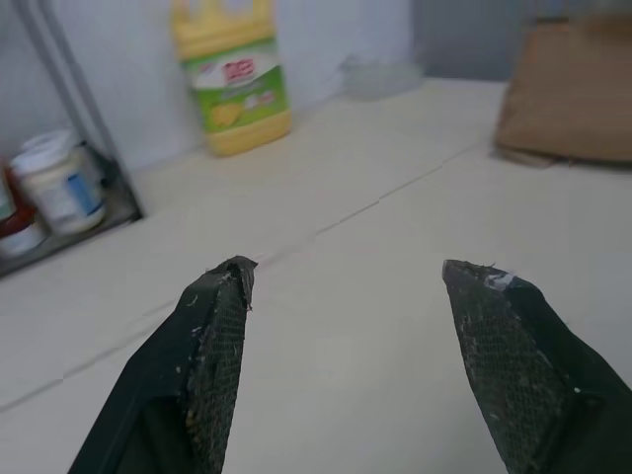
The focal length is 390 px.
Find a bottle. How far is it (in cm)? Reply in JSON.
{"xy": [227, 48], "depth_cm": 52.1}
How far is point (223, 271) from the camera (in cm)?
8.9
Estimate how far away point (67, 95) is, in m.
0.521
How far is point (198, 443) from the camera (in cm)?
6.3
